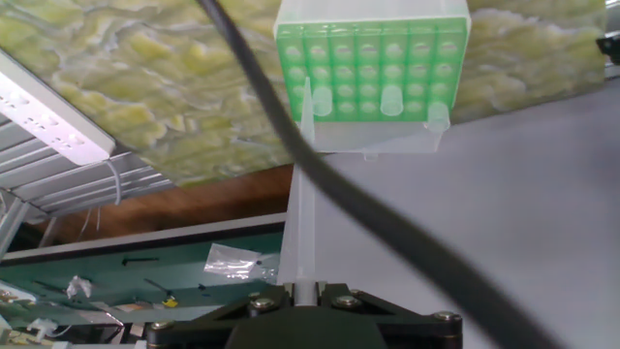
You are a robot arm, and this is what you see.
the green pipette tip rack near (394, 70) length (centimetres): 11.9
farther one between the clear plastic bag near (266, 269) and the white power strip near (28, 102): clear plastic bag
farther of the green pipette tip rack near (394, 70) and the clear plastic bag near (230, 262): clear plastic bag
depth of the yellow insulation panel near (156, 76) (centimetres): 51.1
